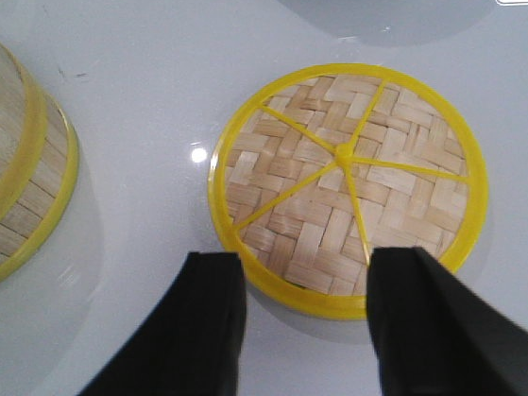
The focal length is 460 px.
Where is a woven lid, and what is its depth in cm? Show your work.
Position in the image: (345, 160)
Edge pixels: (224, 247), (465, 124)
Span in the image = √((465 - 224)² + (247 - 124)²) = 271 px
Physical span ≈ 21.9 cm
Distance from the camera = focal length · physical span / span in the image = 460 · 21.9 / 271 = 37.2 cm
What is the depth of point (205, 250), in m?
0.368
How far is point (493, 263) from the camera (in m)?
0.352
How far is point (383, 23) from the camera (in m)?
0.472
